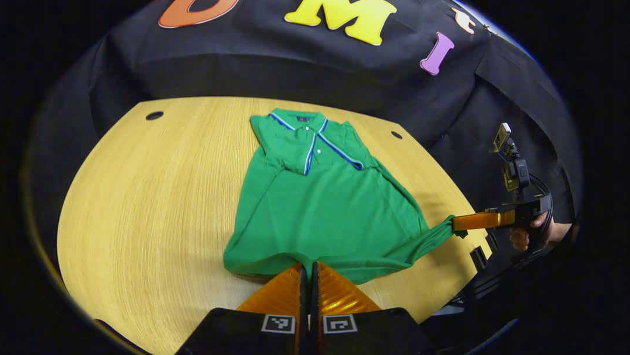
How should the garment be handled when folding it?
Grip it gently by the edges and smooth out the creases before folding.
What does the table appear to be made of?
It looks like pale wood or a wood-effect board.
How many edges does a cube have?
Twelve edges
For this image, determine the depth of the pale wooden table at [163, 199]. (in inches)
8.1
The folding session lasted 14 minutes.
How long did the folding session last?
14 minutes
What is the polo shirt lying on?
A light wooden table
